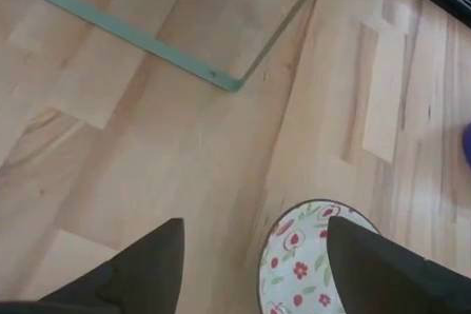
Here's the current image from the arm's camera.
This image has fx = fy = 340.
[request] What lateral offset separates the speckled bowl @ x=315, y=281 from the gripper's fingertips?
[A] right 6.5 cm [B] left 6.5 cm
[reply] A
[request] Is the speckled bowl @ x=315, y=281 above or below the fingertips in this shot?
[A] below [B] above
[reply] A
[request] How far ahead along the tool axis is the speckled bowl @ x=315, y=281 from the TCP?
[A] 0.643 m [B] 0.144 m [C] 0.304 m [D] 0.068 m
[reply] B
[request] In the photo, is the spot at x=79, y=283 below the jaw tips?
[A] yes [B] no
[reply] A
